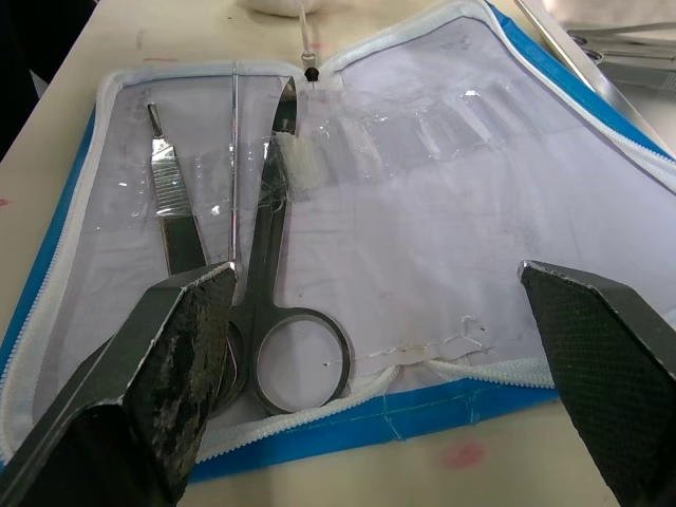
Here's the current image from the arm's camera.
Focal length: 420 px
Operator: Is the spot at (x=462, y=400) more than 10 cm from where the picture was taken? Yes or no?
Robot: no
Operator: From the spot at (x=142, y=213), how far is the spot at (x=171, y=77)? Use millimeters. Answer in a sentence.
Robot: From the spot at (x=142, y=213) to the spot at (x=171, y=77) it is 79 mm.
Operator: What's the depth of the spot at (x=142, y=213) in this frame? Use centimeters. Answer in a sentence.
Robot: Seen from the camera, the spot at (x=142, y=213) lies at a depth of 11.7 cm.
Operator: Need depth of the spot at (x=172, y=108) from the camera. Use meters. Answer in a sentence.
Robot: In this image, the depth of the spot at (x=172, y=108) is roughly 0.153 m.
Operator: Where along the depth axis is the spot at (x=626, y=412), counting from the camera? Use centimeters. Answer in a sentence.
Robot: The distance between the lens and the spot at (x=626, y=412) is 6.4 cm.
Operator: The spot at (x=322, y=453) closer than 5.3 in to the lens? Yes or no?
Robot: yes
